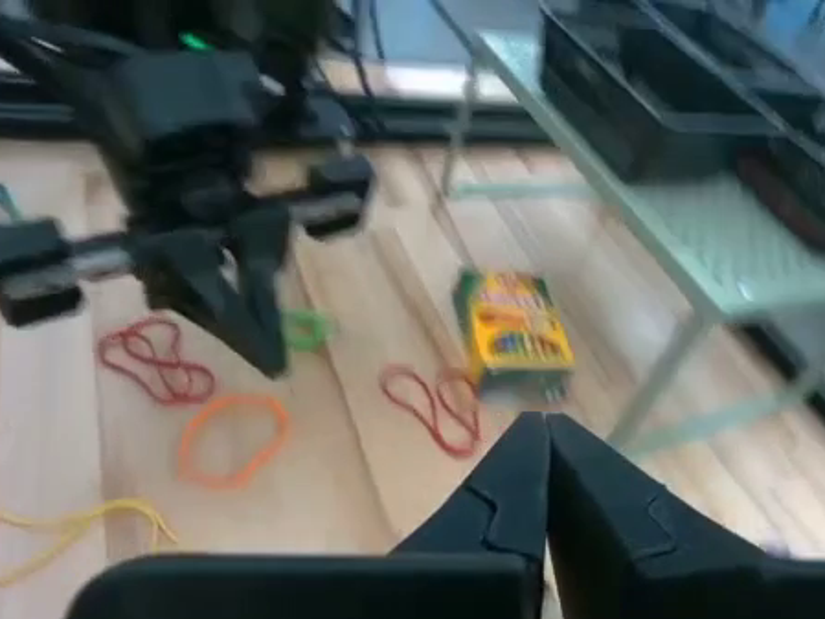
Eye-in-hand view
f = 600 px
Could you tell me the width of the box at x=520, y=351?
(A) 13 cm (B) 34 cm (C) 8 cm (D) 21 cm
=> C
